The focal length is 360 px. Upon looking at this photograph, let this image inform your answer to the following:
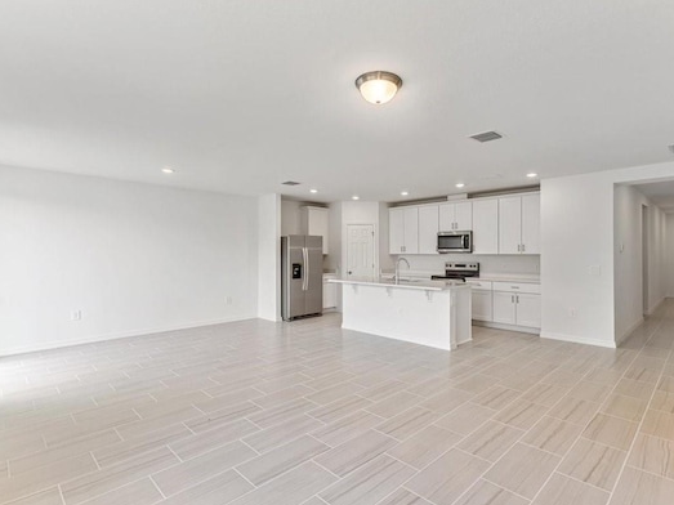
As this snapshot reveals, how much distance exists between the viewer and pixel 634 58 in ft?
6.58

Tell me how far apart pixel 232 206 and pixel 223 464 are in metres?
5.52

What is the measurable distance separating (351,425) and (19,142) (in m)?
4.36

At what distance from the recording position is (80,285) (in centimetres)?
556

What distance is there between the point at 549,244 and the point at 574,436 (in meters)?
3.57

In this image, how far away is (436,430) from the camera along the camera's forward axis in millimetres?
2674

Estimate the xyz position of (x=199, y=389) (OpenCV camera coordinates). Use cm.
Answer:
(-135, 135, 364)

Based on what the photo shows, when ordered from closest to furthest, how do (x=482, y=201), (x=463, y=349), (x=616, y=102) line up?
1. (x=616, y=102)
2. (x=463, y=349)
3. (x=482, y=201)

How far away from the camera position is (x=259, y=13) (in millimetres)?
1731

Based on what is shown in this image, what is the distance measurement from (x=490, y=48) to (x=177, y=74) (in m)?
1.90

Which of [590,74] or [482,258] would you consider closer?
[590,74]

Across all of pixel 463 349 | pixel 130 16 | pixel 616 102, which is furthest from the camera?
pixel 463 349

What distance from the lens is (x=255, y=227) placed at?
761 centimetres

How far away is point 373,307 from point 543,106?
12.9 feet

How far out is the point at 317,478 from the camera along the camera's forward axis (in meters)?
2.16

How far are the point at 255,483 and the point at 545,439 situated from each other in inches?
78.5

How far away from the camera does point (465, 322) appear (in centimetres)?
526

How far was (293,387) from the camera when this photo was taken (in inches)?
143

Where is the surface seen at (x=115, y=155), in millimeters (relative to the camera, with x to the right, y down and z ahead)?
(-2571, -1135, 4352)

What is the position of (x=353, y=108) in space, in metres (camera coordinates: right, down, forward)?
(0.14, -1.14, 2.84)

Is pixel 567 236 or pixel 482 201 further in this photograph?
pixel 482 201

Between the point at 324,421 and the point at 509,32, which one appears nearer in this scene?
the point at 509,32

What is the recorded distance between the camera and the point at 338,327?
6.48 m
